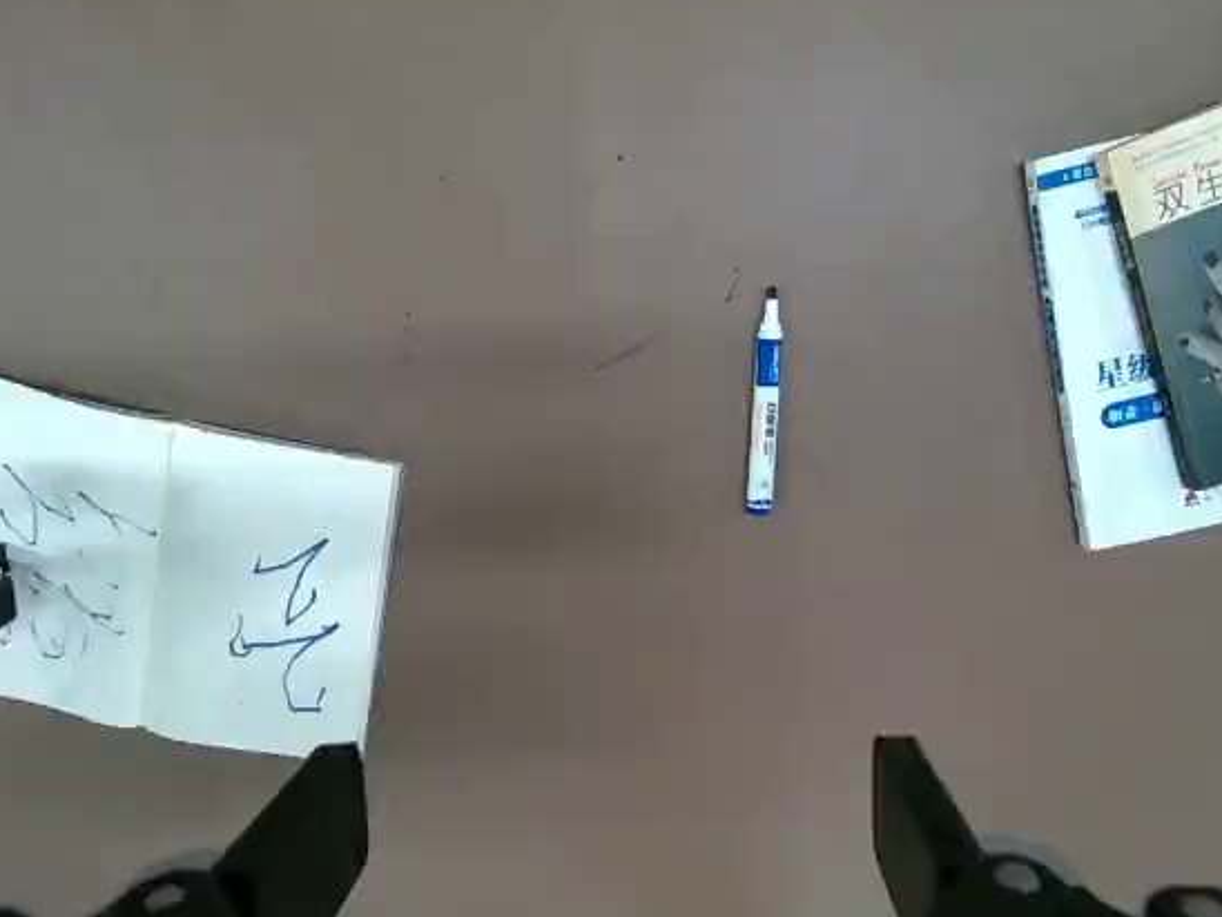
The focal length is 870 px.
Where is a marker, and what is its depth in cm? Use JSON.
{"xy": [765, 404], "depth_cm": 51.2}
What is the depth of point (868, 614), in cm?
55.2
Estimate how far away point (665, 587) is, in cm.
55.0
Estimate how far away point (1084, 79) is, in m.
0.483
